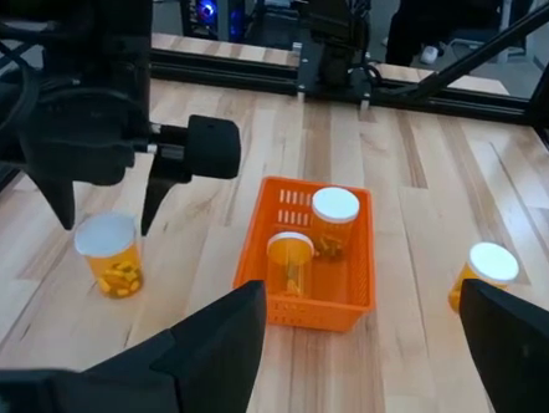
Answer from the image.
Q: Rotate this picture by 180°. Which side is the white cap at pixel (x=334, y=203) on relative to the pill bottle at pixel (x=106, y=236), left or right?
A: left
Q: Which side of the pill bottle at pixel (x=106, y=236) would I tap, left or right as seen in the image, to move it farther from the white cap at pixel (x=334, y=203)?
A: right
